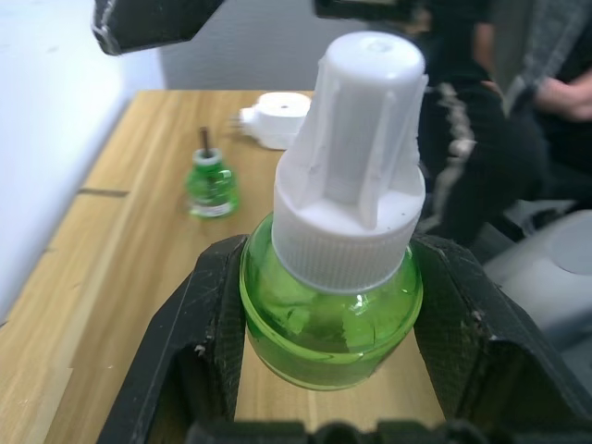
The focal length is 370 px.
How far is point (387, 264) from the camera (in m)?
0.06
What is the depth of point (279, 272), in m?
0.07
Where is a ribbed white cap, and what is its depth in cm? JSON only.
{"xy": [356, 176], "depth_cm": 5.6}
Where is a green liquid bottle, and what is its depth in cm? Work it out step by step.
Position in the image: (327, 324)
Edges: (273, 208), (419, 212)
Size in pixels = sqrt((419 - 273)^2 + (212 - 208)^2) = 146 px
Physical size ≈ 2.5 cm
Depth = focal length * physical size / size in pixels = 370 * 2.5 / 146 = 6.3 cm
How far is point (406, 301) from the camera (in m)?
0.07
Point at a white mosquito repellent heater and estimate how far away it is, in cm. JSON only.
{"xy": [277, 117], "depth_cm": 37.2}
